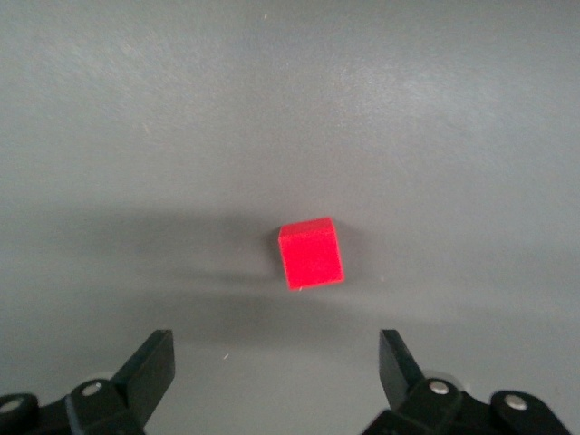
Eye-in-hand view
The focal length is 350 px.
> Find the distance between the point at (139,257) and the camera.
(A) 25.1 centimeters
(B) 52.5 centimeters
A
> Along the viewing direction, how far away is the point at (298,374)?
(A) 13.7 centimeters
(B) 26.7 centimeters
B
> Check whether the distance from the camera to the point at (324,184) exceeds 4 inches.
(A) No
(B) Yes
B
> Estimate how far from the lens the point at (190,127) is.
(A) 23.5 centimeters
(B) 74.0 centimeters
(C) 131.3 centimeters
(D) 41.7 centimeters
A
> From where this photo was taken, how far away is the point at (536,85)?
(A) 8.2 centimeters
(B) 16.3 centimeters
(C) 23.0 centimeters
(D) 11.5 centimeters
C
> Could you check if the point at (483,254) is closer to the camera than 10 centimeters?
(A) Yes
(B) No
B
